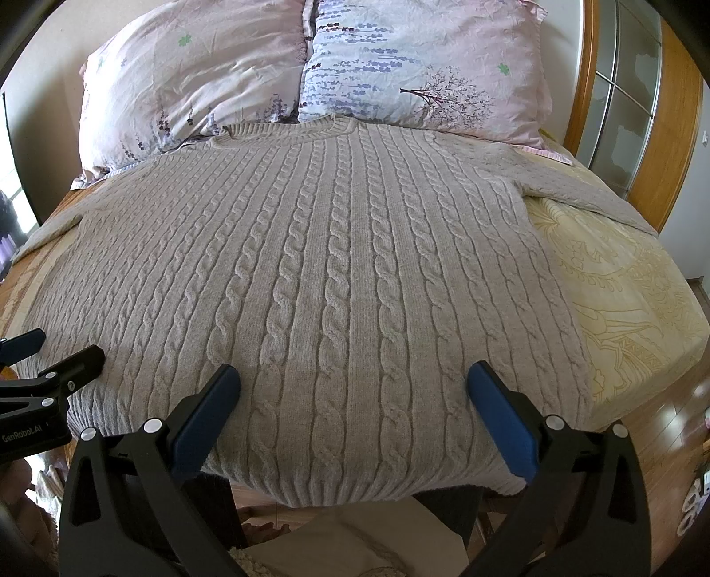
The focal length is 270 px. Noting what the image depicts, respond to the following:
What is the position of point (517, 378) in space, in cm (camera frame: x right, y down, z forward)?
(8.0, 4.4, 11.1)

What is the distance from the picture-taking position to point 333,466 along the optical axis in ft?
0.298

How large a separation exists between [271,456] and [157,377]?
2.82 inches

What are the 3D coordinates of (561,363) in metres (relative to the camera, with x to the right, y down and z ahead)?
(0.113, 0.041, 0.113)

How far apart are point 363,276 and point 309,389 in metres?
0.071

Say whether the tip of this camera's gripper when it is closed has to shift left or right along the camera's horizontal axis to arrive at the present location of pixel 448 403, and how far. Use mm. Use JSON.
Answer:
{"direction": "right", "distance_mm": 40}

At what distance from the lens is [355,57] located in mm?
290

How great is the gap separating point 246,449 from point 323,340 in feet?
0.207

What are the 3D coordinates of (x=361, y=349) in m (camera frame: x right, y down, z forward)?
(0.003, 0.028, 0.126)

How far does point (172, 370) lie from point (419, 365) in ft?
0.398

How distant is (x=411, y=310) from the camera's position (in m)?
0.140

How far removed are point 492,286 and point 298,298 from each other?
0.374 ft

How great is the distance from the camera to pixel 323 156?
0.886 ft

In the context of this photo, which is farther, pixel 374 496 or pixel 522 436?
pixel 374 496

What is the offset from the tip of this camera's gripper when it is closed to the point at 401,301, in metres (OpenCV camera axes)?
(0.024, -0.030, 0.015)

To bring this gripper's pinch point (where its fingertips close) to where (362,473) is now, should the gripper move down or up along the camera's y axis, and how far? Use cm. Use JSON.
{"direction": "down", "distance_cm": 3.7}

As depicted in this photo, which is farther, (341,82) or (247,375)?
(341,82)

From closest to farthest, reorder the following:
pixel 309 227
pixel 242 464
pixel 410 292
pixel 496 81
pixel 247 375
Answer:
pixel 242 464
pixel 247 375
pixel 410 292
pixel 309 227
pixel 496 81

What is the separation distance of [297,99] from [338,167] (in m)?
0.227

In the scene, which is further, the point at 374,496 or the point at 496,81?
the point at 496,81

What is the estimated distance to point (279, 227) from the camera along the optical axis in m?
0.186

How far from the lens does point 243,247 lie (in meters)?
0.170

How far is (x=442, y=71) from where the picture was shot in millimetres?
283

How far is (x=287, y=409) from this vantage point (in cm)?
10.5

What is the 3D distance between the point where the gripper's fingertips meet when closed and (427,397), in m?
0.038

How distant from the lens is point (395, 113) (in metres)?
0.336

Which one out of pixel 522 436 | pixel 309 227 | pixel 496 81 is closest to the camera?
pixel 522 436
